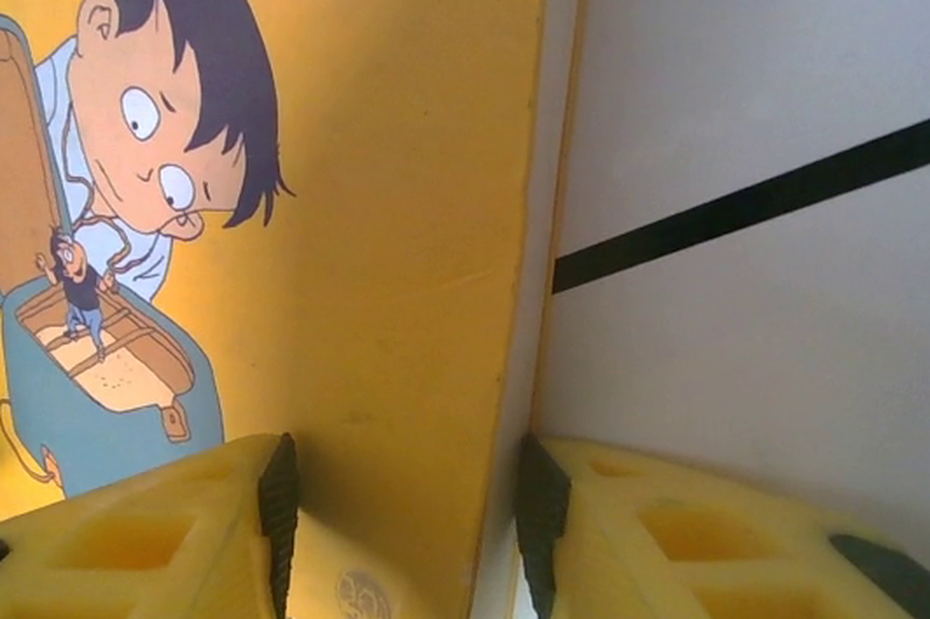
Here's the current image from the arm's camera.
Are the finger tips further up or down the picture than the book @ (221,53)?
down
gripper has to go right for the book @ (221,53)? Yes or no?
no
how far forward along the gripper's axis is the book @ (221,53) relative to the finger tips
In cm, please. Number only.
1.7
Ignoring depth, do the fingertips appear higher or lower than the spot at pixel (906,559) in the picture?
higher
